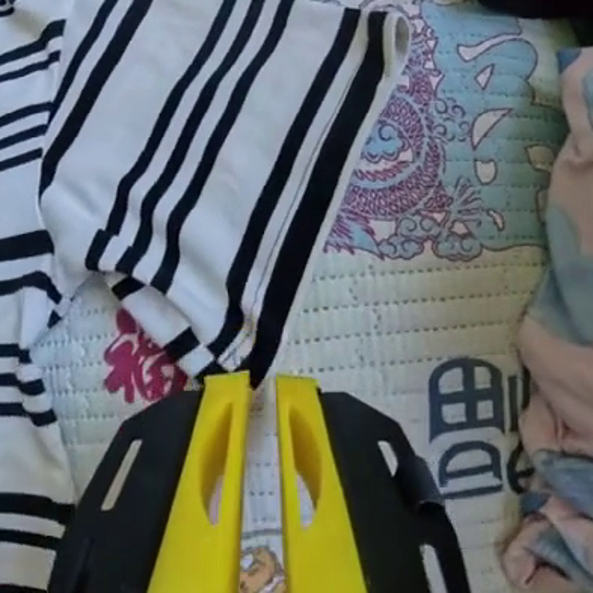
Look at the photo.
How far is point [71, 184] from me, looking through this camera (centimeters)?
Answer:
21.0 centimeters from the camera.
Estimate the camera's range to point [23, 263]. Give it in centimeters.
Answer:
The camera is 20.5 centimeters from point [23, 263].
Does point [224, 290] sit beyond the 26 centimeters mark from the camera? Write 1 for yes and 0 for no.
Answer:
0
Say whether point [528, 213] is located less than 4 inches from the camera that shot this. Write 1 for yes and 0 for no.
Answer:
0
